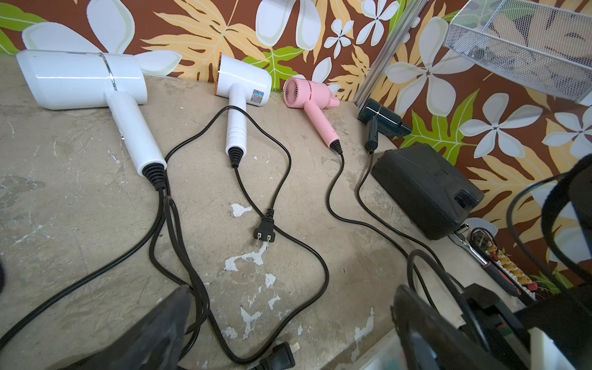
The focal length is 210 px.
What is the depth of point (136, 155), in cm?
25.3
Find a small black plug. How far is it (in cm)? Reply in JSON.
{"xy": [264, 233], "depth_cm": 26.5}
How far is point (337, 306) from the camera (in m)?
0.26
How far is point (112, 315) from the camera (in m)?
0.18
